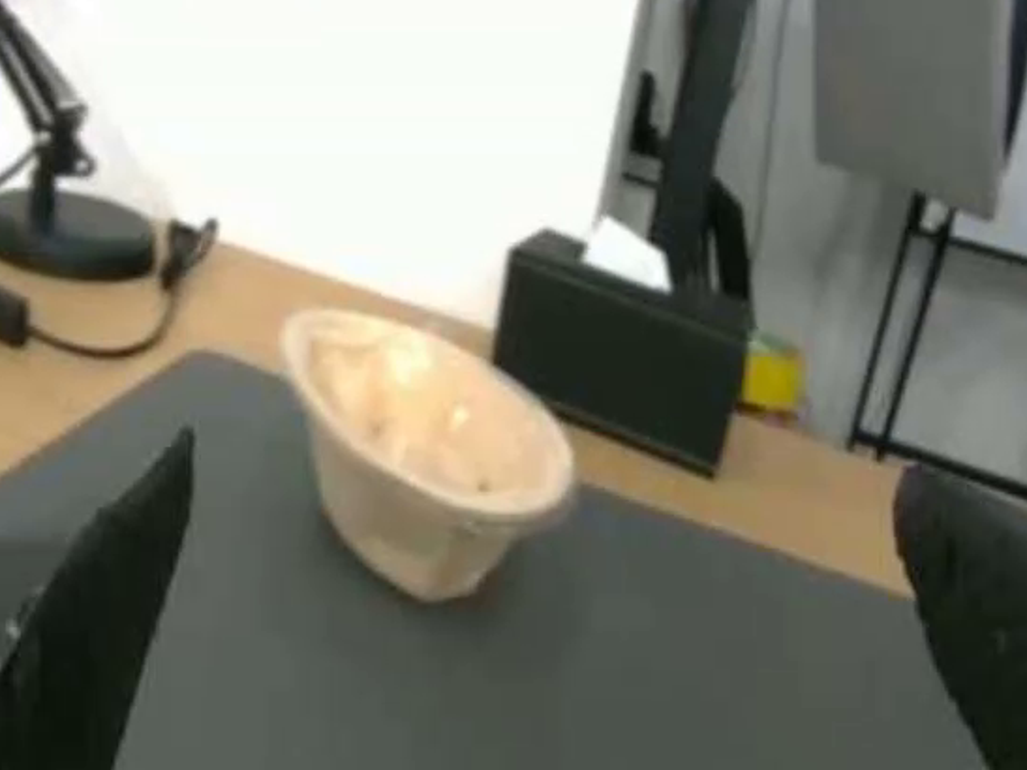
The black tissue box: how long? Answer in centimeters. Just the number. 19.4
I'm trying to tell which is farther from the camera, the beige bowl or the black tissue box. black tissue box
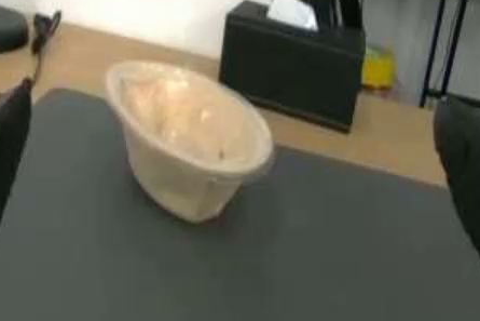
I'm trying to tell which is farther from the camera, the black tissue box or the beige bowl. black tissue box
